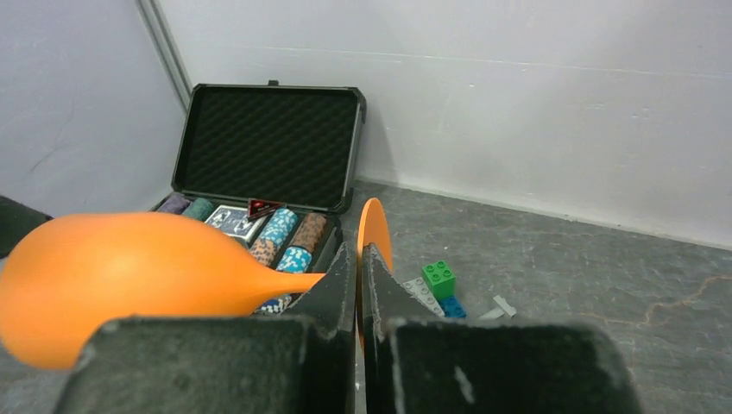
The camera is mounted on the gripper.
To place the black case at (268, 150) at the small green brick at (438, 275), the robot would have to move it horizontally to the right in the image.
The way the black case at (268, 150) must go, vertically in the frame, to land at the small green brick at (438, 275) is down.
